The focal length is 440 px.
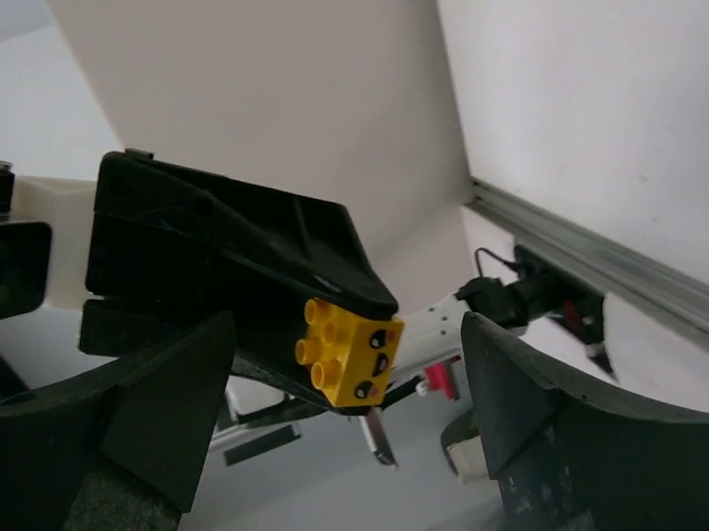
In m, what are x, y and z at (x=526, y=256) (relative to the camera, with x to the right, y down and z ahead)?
(0.251, -0.010, 0.670)

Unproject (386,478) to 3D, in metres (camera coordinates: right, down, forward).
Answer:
(0.125, 1.249, 2.495)

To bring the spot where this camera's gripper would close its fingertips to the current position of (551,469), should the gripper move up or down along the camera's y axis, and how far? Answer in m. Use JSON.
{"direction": "down", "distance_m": 0.017}

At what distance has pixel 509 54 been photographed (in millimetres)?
537

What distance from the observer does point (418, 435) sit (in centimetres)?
243.1

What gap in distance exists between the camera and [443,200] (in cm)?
85.6

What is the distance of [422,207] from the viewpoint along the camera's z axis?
0.85 m

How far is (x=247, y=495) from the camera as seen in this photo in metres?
2.39

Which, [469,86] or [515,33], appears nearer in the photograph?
[515,33]

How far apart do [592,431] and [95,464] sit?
0.08 metres

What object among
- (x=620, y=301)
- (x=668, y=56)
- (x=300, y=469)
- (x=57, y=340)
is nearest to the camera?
(x=668, y=56)

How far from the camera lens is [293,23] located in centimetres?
68.3

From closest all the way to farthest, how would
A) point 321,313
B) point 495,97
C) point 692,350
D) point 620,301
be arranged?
point 321,313
point 692,350
point 620,301
point 495,97

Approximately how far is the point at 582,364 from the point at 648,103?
0.41 meters

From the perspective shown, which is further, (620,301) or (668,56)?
(620,301)

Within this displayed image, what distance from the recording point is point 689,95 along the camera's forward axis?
32.7 cm

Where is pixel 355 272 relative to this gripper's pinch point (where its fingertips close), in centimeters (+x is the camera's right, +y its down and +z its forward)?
(0.2, -1.5, 1.4)

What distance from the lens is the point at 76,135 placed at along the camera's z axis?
125.4cm

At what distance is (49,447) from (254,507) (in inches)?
109.50

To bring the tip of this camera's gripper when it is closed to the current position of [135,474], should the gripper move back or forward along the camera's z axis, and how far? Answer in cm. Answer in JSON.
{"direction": "back", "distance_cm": 6.4}

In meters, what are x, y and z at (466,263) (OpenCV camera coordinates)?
(0.219, 0.003, 0.928)

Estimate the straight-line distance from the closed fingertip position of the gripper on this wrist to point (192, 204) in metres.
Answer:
0.08

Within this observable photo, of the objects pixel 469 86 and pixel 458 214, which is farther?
pixel 458 214

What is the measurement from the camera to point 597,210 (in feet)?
1.59

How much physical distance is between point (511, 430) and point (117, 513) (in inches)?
3.17

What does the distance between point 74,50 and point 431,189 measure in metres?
0.62

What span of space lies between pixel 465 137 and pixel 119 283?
26.41 inches
